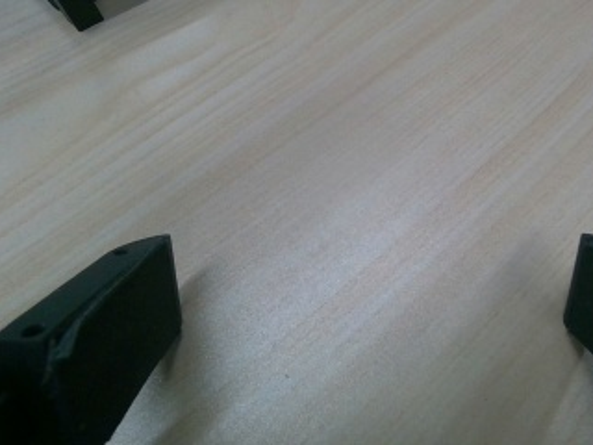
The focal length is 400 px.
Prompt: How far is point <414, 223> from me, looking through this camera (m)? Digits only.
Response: 0.111

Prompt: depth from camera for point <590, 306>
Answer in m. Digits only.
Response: 0.077

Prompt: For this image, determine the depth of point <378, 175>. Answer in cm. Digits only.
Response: 11.9

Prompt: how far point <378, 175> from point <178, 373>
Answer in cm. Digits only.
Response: 7.6

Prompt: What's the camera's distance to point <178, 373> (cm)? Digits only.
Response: 9.9

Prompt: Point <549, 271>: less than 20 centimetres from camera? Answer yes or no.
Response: yes

